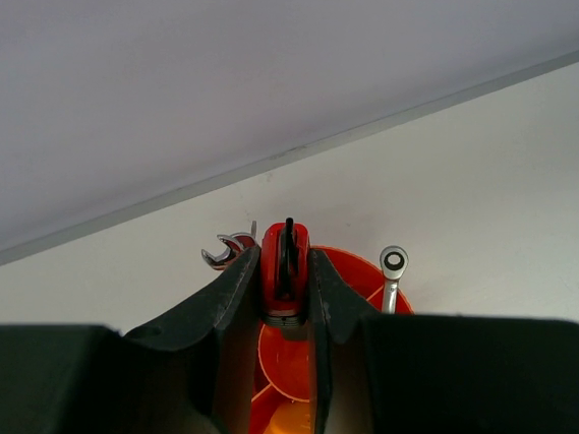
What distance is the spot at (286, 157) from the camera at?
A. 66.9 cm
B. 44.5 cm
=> B
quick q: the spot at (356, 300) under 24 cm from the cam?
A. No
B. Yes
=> B
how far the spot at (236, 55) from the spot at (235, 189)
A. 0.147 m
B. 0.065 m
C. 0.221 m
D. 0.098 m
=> A
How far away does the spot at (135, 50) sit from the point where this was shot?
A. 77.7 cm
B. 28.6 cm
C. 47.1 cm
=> B
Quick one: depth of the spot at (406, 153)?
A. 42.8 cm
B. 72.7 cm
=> A
